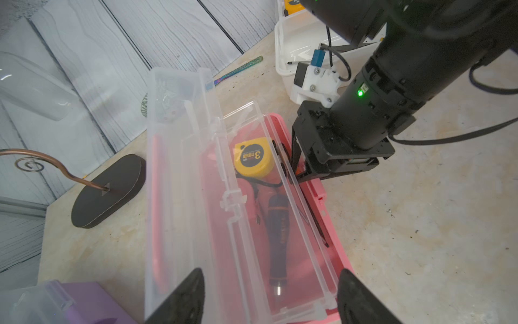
(1) Please tell me the depth of the yellow tape measure near <256, 159> as seen from the camera. [metres]
Solution: 0.244
(2) What's the left-right separation from the fingertips to the yellow tape measure near <256, 159> in metres? Use signs: + is left.
Solution: 0.010
